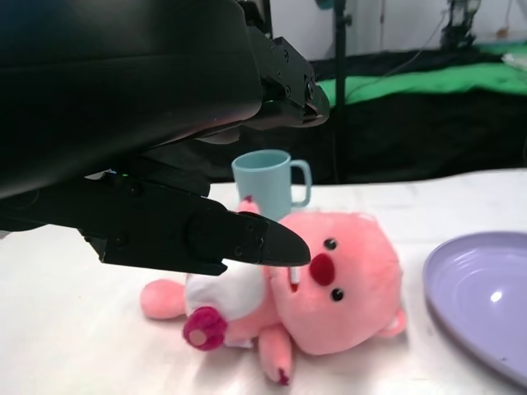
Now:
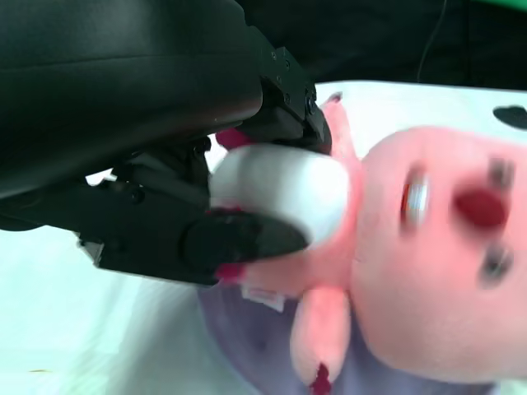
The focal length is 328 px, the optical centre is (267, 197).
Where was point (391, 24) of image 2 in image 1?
[486, 126]
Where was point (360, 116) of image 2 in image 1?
[495, 199]
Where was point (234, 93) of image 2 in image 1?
on the gripper
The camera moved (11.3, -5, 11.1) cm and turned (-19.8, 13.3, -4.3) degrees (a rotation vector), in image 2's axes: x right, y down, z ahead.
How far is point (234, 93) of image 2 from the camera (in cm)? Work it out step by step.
Same point in image 1: it moves with the camera, so can't triangulate
Depth by eye ~ 7.9 cm
